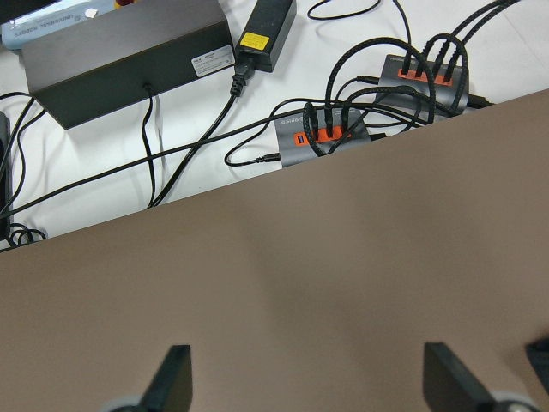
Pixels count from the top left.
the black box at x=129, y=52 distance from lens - 43.2 centimeters
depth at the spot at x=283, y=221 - 32.8 centimeters
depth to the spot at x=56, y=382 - 29.0 centimeters
